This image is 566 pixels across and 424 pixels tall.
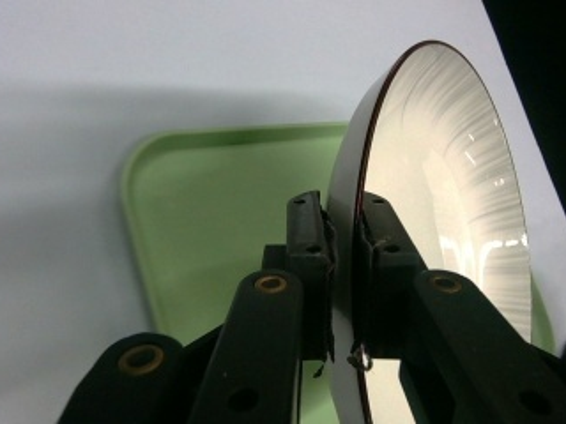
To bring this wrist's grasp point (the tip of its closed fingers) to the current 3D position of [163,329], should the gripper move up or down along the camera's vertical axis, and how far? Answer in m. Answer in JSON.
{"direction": "down", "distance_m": 0.048}

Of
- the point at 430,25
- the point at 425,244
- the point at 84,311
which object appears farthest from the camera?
the point at 430,25

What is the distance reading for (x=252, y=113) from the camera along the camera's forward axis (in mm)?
249

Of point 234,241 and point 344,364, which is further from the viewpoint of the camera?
point 234,241

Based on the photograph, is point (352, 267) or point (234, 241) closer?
point (352, 267)

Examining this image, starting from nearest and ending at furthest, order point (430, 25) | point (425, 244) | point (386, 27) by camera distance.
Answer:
point (425, 244), point (386, 27), point (430, 25)

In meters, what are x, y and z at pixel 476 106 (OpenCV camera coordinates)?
(0.094, -0.051, 0.182)

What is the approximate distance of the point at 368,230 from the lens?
0.086 m

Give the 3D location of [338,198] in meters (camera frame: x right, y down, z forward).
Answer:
(0.015, -0.003, 0.100)

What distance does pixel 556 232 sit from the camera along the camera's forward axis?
0.481 m

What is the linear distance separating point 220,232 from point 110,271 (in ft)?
0.190

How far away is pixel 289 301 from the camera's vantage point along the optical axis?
6.6cm

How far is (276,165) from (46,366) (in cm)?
15.7

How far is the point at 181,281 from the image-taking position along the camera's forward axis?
0.191 metres

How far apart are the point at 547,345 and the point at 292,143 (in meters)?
0.340

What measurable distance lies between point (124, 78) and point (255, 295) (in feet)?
0.591

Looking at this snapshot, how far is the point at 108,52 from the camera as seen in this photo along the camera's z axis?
204 millimetres

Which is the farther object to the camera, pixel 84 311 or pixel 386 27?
pixel 386 27

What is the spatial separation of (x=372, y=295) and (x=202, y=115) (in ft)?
0.591

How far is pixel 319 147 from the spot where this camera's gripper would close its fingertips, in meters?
0.167

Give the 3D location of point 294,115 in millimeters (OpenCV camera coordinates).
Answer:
(8, -68, 271)

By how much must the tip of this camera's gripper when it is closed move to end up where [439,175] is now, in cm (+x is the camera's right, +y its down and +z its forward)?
(6.6, -2.5, 8.4)

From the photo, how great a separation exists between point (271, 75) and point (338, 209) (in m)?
0.196

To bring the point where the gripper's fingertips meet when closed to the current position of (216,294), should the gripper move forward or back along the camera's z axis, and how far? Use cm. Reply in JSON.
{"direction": "forward", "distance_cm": 8.8}

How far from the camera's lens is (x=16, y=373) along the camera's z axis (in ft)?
0.489

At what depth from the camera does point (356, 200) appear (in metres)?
0.091

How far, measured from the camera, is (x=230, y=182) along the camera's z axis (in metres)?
0.222
